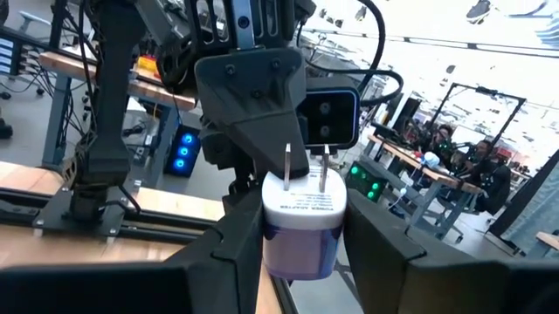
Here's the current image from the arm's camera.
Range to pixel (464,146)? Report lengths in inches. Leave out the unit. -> 138.6
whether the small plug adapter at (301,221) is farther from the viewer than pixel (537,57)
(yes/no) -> No
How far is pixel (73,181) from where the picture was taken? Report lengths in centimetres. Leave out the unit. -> 46.7
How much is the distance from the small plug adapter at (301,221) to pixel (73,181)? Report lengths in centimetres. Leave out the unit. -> 51.3
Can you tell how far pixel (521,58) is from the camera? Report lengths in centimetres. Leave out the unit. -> 413.5
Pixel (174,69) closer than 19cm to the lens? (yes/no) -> No
